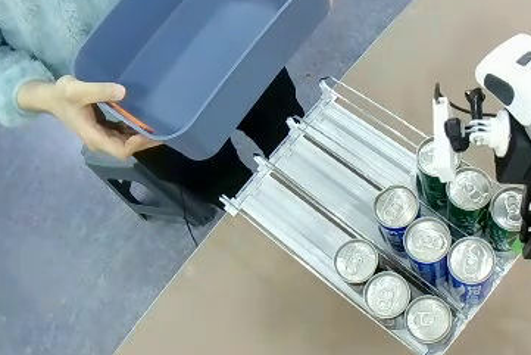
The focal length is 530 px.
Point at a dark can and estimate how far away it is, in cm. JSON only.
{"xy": [472, 261], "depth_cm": 54.3}
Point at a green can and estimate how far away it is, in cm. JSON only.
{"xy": [472, 187], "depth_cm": 56.5}
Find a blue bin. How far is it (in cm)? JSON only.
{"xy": [224, 8], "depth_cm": 64.2}
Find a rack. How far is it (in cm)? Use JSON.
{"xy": [309, 198], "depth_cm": 75.9}
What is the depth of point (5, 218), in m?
2.032
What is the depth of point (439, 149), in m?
0.425
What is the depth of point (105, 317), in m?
1.793
